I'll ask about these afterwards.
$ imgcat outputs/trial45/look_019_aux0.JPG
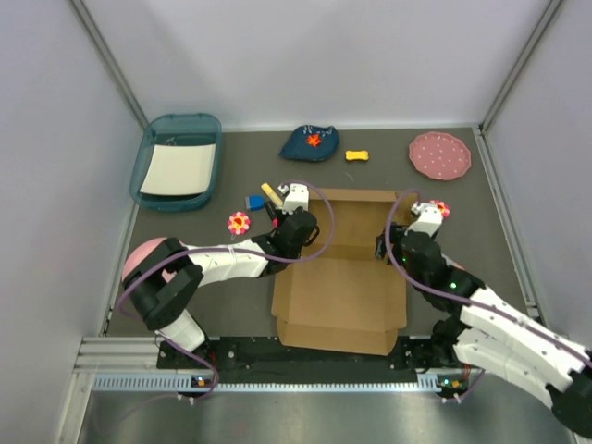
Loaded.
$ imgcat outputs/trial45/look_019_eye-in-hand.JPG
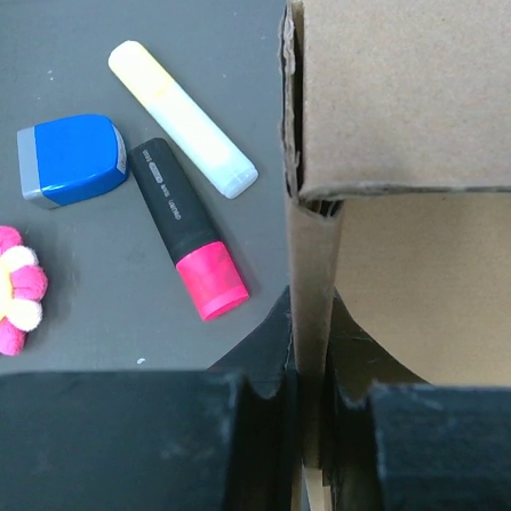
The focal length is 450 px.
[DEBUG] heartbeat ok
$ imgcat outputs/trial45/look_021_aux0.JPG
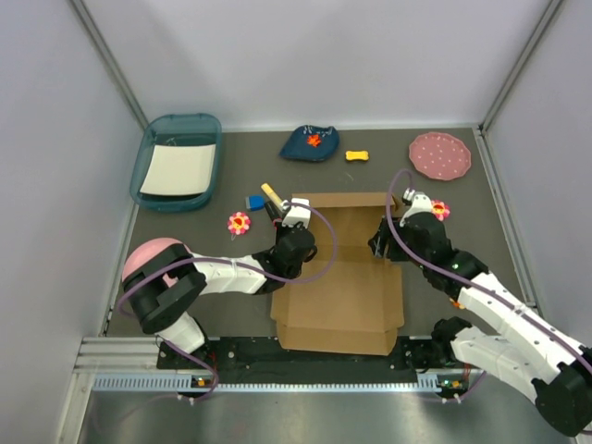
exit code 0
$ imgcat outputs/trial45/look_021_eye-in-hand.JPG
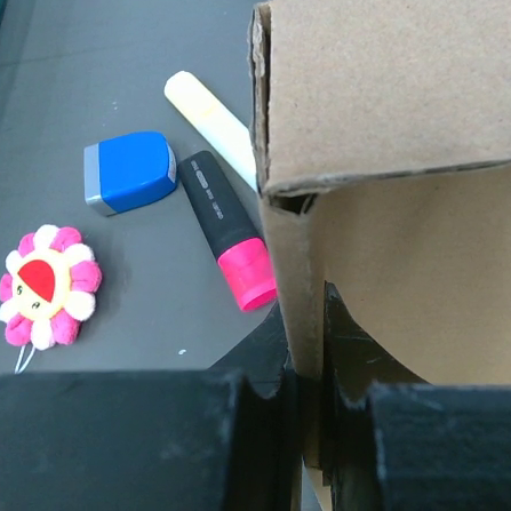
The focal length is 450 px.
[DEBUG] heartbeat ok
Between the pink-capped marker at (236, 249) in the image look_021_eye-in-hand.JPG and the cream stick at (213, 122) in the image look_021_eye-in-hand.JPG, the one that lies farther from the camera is the cream stick.
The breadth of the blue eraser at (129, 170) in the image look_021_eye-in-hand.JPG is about 0.056 m.
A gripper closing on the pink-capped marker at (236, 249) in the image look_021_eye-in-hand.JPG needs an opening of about 0.026 m.
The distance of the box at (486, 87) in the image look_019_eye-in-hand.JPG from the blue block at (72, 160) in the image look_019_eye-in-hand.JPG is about 0.228 m.
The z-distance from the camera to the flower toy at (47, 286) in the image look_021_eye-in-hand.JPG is 0.243 m.
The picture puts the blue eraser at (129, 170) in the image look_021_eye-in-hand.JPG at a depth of 0.265 m.
